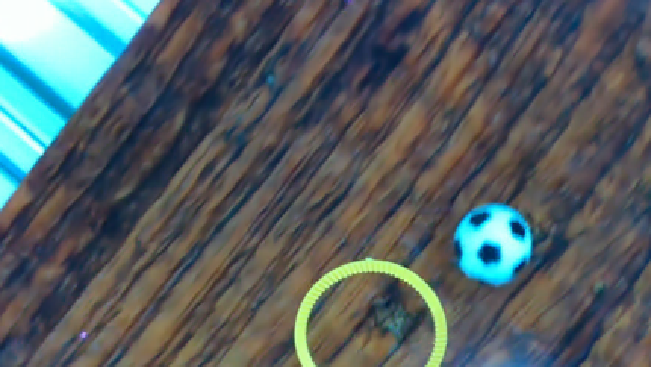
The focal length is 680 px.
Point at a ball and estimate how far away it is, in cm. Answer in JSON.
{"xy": [492, 234], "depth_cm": 29.7}
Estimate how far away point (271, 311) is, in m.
0.334
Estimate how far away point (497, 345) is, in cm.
33.5
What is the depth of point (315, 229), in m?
0.332
